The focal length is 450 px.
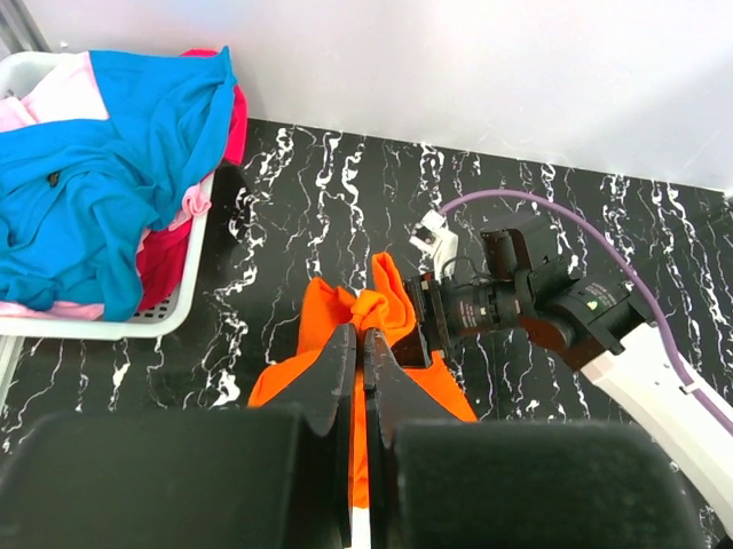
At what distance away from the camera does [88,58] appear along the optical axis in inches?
19.24

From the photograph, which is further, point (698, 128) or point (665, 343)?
point (698, 128)

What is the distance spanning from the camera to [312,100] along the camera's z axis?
2.133 feet

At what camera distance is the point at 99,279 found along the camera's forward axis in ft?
1.565

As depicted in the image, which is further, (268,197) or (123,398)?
(268,197)

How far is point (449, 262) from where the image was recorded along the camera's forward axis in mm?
494

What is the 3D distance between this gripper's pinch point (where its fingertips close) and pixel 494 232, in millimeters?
319

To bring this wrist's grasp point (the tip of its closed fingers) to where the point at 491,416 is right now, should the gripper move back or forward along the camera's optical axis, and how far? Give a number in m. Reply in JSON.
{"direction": "back", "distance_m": 0.074}

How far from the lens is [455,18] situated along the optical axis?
524 mm

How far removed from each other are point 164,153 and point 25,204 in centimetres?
14.2

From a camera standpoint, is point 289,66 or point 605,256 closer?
point 289,66

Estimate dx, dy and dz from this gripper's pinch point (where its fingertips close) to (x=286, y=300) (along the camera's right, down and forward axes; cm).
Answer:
(-10.6, 0.9, 44.7)

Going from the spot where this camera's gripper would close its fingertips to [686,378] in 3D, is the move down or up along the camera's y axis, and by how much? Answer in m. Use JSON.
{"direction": "down", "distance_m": 0.062}

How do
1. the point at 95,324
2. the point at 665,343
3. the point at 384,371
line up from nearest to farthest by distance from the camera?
the point at 384,371
the point at 665,343
the point at 95,324

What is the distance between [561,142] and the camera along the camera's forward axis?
0.730 meters

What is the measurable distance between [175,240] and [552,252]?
1.375ft

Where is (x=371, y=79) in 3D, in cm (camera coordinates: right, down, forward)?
(0.5, -27.5, 61.3)

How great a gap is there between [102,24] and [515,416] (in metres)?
0.722

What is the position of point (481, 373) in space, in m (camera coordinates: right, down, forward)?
(0.156, 0.130, 0.613)

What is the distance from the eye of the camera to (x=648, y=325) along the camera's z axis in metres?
0.389

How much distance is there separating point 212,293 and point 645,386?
19.14 inches

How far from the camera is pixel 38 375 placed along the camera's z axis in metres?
0.504

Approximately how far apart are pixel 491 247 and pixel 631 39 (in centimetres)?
34.9

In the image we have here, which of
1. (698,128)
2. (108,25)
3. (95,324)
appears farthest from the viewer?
(698,128)

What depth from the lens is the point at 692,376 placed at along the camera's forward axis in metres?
0.364

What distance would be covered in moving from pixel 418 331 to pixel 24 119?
0.470 m

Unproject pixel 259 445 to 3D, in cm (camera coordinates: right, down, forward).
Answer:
(-1.0, 1.6, 4.3)
